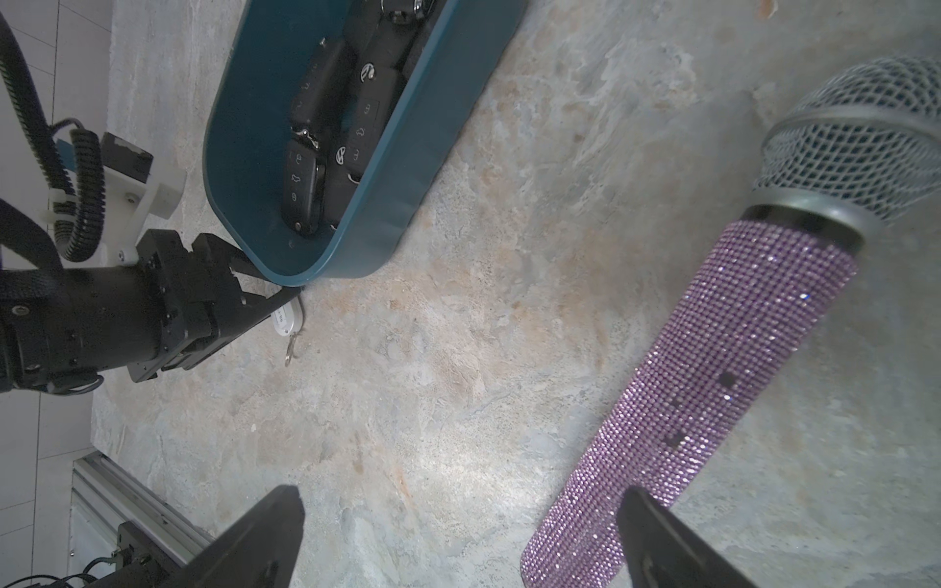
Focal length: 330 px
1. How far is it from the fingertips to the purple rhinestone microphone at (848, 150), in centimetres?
I estimate 15.9 centimetres.
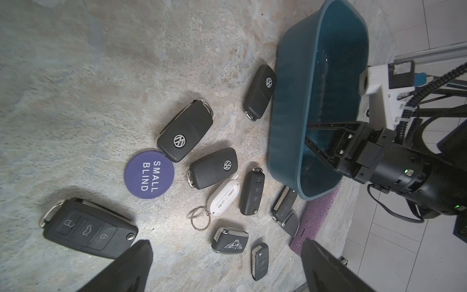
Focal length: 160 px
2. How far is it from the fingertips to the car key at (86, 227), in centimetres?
I estimate 11.9 centimetres.
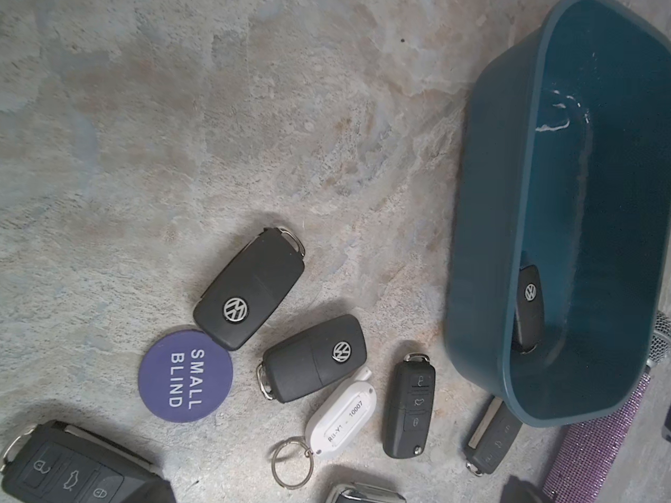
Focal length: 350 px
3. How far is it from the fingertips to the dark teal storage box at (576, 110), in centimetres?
I estimate 34.6 centimetres.
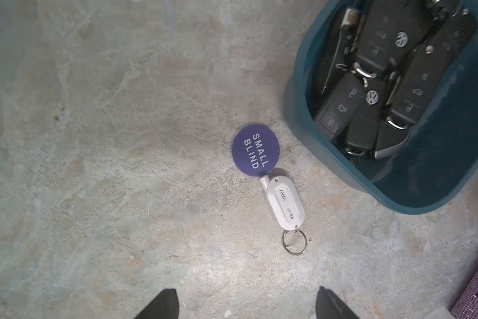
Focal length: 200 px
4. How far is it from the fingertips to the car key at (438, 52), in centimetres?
I estimate 24.3 centimetres.
